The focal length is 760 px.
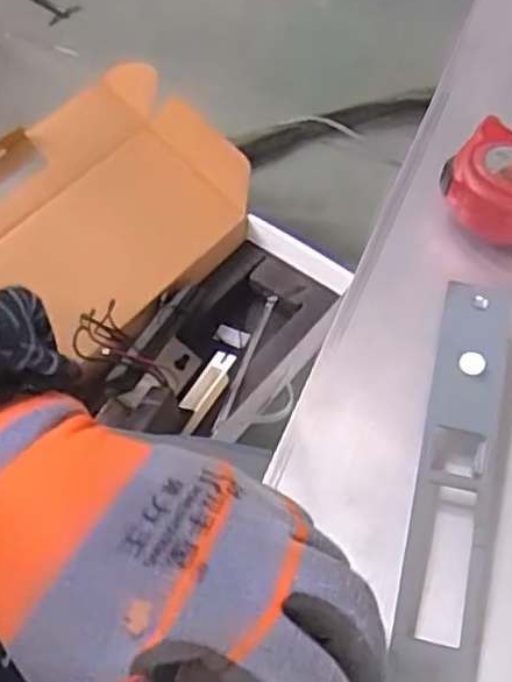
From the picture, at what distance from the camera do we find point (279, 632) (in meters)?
0.219

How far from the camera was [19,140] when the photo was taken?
1.106 meters

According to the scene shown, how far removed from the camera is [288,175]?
1337 millimetres

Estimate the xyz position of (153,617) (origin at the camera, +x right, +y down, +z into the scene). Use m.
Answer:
(-0.031, 0.082, 0.217)

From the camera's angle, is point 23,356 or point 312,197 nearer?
point 23,356

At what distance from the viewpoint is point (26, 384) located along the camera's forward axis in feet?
0.876

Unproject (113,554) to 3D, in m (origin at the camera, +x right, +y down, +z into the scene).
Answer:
(-0.042, 0.064, 0.221)

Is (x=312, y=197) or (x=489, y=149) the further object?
(x=312, y=197)

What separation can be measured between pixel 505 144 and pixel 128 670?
1.156 ft

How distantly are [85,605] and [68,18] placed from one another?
1516mm

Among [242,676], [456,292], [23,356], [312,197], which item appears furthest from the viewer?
[312,197]

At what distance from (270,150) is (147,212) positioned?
0.313 m

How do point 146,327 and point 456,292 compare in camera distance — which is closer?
point 456,292

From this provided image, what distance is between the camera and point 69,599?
0.722ft

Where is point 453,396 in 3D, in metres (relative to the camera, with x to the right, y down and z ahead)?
(0.095, 0.027, 0.366)

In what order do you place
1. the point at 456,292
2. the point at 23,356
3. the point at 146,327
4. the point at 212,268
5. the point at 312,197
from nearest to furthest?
1. the point at 23,356
2. the point at 456,292
3. the point at 146,327
4. the point at 212,268
5. the point at 312,197

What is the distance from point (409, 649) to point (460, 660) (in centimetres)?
2.1

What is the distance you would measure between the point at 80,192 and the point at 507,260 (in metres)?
0.872

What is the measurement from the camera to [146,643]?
0.220 m

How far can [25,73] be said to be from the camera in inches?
59.84

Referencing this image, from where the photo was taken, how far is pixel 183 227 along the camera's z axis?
3.821ft

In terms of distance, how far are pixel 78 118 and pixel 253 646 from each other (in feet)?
3.659

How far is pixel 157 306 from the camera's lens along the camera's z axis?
107.3 centimetres
